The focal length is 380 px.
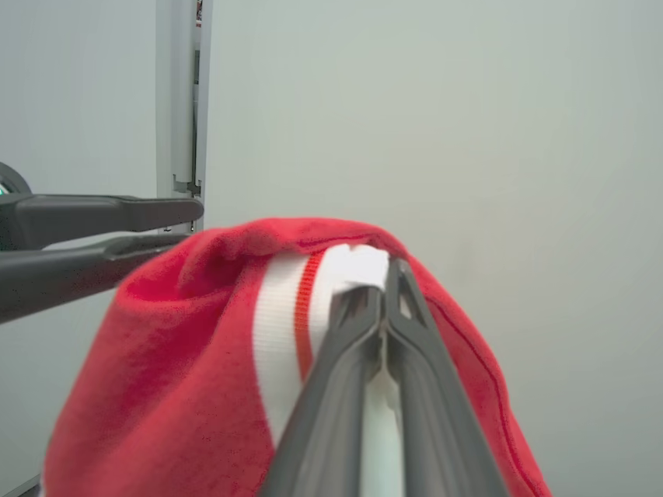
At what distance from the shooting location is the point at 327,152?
24.24 inches

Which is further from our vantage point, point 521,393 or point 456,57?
point 521,393

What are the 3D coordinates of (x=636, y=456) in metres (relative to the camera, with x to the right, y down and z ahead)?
(0.426, 0.293, 0.489)

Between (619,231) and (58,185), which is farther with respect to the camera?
(58,185)

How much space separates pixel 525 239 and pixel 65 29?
65.8 centimetres

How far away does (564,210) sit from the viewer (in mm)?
470

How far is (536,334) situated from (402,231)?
24.6 cm

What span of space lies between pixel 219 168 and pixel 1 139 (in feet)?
0.963

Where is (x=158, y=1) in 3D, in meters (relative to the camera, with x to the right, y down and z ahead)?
(-0.241, -0.345, 0.535)

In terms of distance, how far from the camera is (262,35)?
61.6 cm

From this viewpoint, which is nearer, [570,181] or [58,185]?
[570,181]

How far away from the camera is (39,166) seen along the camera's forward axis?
522 millimetres

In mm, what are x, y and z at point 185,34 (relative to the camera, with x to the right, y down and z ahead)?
(-209, -308, 553)

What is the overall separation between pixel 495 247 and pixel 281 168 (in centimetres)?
37.5

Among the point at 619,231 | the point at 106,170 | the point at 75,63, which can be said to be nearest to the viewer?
the point at 619,231

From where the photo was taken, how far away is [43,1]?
1.517ft

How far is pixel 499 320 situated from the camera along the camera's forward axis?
0.545 meters

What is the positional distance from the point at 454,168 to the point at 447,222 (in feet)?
0.259

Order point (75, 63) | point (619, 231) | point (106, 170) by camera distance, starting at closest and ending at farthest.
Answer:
point (619, 231), point (75, 63), point (106, 170)

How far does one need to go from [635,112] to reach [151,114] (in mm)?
653

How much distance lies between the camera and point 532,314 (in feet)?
1.706

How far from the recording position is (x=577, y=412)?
0.518 m

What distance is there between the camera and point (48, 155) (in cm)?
52.3
